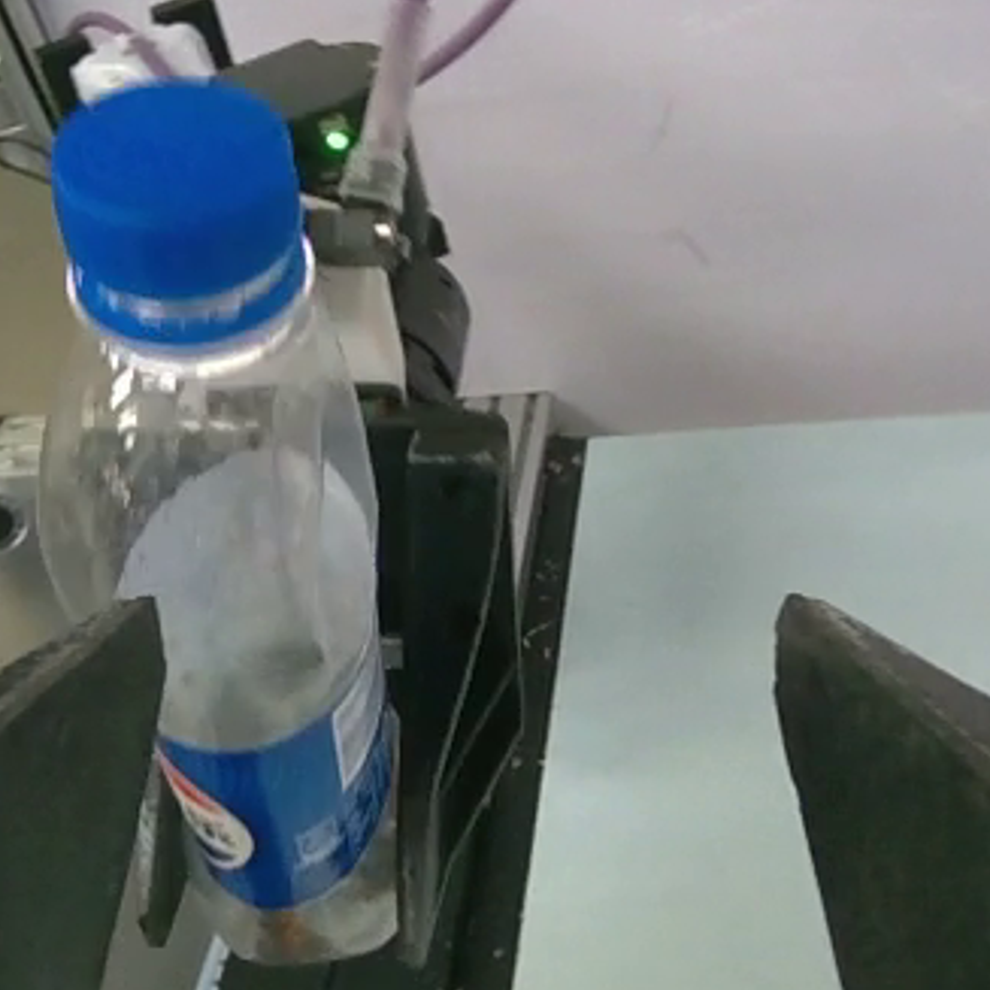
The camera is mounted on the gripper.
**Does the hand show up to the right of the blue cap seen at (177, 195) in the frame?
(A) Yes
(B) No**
(A)

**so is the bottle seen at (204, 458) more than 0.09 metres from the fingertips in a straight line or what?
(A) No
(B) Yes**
(A)

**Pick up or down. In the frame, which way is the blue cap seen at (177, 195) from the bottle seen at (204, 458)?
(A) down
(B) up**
(B)

